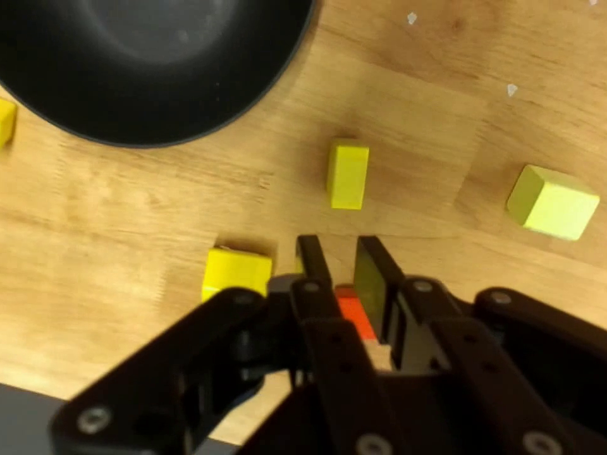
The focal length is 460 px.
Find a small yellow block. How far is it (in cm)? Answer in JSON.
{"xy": [553, 203], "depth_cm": 26.3}
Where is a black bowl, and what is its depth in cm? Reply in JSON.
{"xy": [140, 71], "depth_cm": 26.9}
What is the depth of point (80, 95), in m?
0.243
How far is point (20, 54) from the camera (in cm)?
23.1
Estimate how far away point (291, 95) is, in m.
0.278
